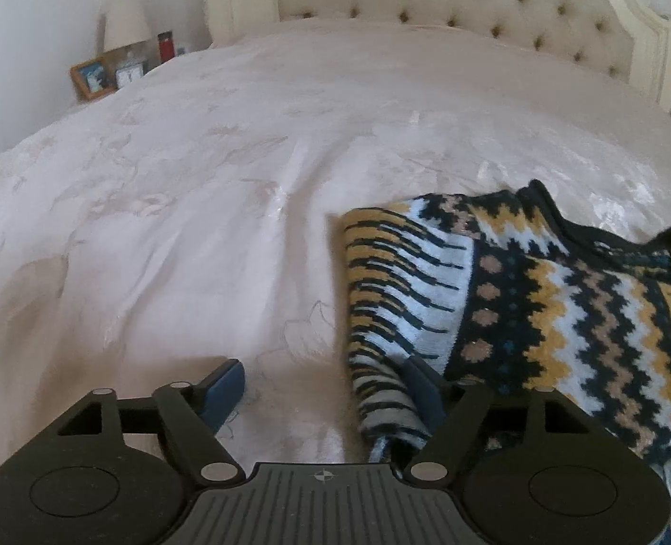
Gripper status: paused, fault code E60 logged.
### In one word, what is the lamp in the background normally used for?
Lighting

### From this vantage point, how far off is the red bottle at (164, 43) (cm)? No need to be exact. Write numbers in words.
Ninety-eight centimetres

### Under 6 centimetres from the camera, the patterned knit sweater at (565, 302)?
No

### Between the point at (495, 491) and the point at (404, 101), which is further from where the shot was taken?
The point at (404, 101)

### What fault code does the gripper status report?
The reported fault code is E60.

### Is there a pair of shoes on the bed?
No, there are no shoes visible on the bed.

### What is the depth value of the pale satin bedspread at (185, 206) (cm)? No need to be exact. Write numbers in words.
Twenty centimetres

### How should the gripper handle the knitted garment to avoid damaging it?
Grip gently, avoid snagging the knit

